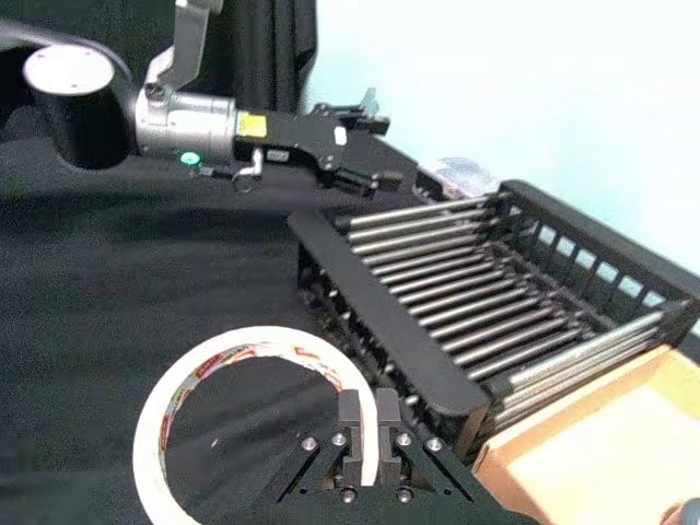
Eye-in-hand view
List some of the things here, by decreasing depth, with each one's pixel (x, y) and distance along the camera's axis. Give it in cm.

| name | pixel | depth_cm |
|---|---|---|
| black metal dish rack | [483, 313] | 40.5 |
| cardboard box | [622, 447] | 30.3 |

